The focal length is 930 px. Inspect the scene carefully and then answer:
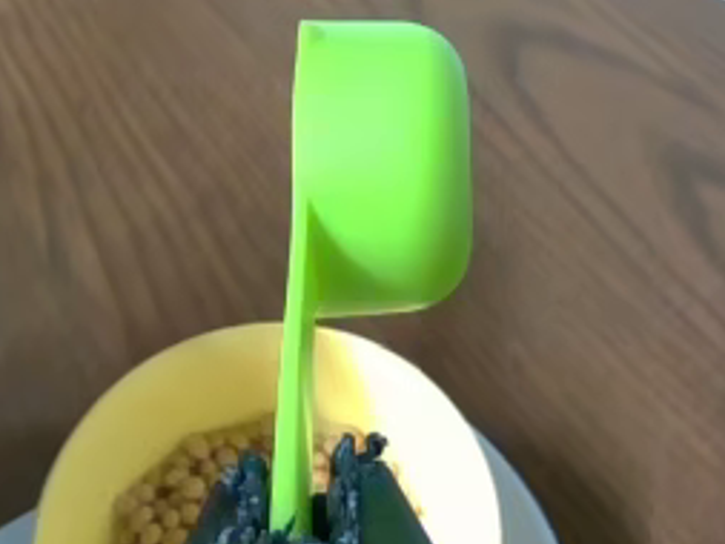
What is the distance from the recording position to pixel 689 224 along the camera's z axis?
0.396 metres

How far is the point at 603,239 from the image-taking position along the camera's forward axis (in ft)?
1.288

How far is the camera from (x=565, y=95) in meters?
0.443

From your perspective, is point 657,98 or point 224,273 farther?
point 657,98

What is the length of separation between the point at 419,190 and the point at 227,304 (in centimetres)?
27.4

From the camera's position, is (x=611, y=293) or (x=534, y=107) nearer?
(x=611, y=293)

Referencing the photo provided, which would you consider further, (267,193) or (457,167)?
(267,193)

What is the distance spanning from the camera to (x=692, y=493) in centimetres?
32.7

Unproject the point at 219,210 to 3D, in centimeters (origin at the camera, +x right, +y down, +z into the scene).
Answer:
(-6.4, -2.8, 41.0)

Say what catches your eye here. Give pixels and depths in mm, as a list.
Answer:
- scoop (388,161): 114 mm
- bowl (84,508): 255 mm

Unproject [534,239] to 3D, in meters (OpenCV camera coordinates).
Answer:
(0.070, -0.014, 0.394)

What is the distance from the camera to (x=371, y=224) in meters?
0.115

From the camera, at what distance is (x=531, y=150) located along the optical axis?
0.424 meters

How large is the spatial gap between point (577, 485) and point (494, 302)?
0.079 m

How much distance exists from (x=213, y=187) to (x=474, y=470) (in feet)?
0.717

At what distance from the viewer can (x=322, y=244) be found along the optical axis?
0.378ft

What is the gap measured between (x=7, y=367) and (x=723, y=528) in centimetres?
26.8

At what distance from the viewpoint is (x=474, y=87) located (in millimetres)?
450
